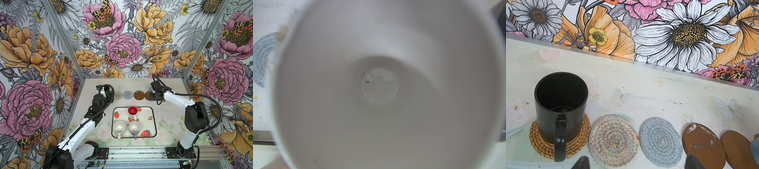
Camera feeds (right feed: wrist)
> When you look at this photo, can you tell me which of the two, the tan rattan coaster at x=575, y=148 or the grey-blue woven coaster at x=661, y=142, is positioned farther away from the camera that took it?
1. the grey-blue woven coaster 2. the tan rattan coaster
1.
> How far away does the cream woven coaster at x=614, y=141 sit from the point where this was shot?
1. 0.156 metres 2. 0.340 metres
2.
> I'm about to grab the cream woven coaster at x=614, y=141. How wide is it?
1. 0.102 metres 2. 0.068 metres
1.
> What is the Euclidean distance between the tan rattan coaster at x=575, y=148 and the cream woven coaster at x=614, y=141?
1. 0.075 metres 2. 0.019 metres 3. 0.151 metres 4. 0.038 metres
1.
